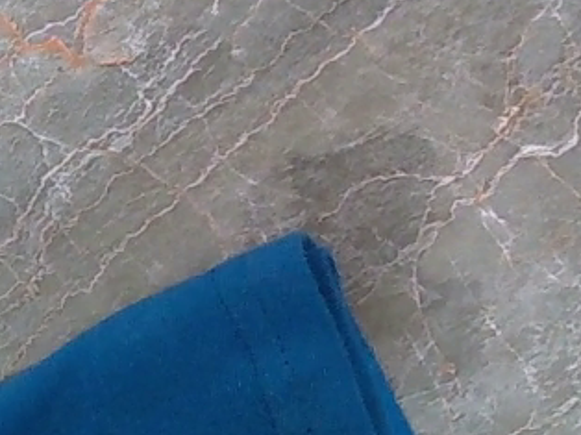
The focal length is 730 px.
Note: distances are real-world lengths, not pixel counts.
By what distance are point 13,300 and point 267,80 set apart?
7.4cm

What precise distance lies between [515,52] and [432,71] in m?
0.017

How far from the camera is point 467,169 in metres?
0.150

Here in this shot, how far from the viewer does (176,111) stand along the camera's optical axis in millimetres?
156

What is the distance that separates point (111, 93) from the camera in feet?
0.517

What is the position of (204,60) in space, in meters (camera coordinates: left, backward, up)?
(0.018, -0.155, 0.033)

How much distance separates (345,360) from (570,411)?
0.050 m

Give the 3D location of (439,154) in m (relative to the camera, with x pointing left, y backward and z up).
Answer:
(-0.031, -0.151, 0.013)

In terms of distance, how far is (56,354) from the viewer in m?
0.159

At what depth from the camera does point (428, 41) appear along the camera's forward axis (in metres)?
0.150

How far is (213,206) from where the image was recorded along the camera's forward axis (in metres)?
0.156

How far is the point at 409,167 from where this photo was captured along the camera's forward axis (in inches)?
5.97

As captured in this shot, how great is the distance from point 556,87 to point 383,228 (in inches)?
1.80

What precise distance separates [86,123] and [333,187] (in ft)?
0.182

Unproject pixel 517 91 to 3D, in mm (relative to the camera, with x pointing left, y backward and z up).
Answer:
(-47, -149, 26)

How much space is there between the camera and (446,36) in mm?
150

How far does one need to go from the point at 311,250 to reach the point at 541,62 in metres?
0.061

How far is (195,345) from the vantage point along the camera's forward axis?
15.2cm
